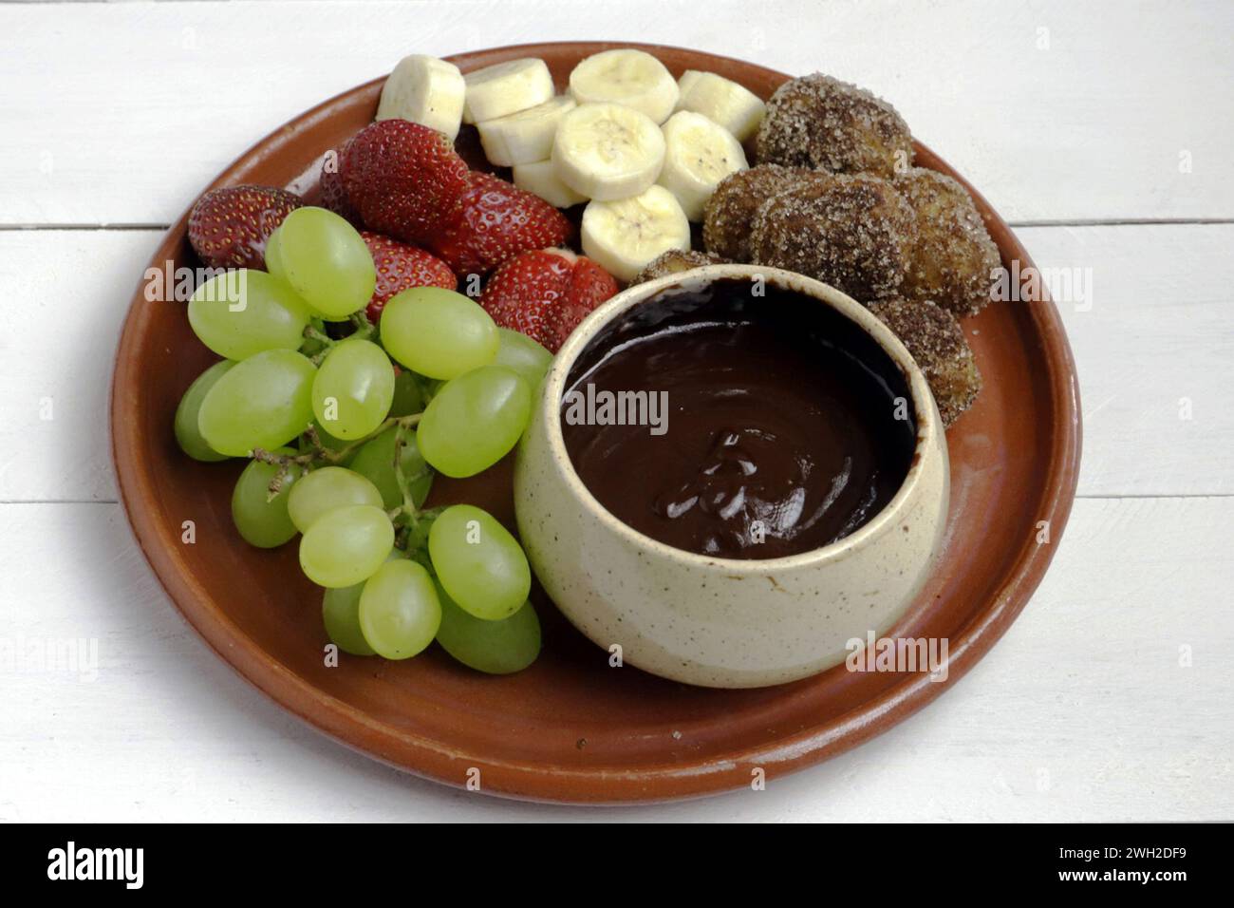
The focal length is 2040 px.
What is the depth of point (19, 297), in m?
0.580
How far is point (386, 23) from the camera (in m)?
0.654
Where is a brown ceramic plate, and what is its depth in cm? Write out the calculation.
Position in the image: (570, 673)
Opposite edges: (140, 540), (1044, 570)
Apparent size = √((1044 − 140)² + (570 − 540)²) = 904 px
Actual size ≈ 21.5 cm
Depth = focal length × actual size ÷ apparent size = 2040 × 21.5 ÷ 904 = 48.5 cm
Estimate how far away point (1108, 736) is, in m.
0.504
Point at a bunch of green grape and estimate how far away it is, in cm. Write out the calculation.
Position in the image: (368, 441)
Opposite edges: (268, 245), (490, 671)
Apparent size = √((490 − 268)² + (671 − 245)²) = 480 px
Actual size ≈ 11.3 cm
Depth = focal length × actual size ÷ apparent size = 2040 × 11.3 ÷ 480 = 48.0 cm
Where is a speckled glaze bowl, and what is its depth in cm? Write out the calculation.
Position in the image: (726, 591)
Opposite edges: (518, 528), (933, 554)
Apparent size = √((933 − 518)² + (554 − 528)²) = 416 px
Actual size ≈ 9.1 cm
Depth = focal length × actual size ÷ apparent size = 2040 × 9.1 ÷ 416 = 44.6 cm
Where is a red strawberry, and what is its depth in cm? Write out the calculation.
Position in the image: (496, 226)
Opposite edges: (428, 241), (559, 212)
Apparent size = √((559 − 428)² + (241 − 212)²) = 134 px
Actual size ≈ 3.6 cm
Depth = focal length × actual size ÷ apparent size = 2040 × 3.6 ÷ 134 = 54.8 cm
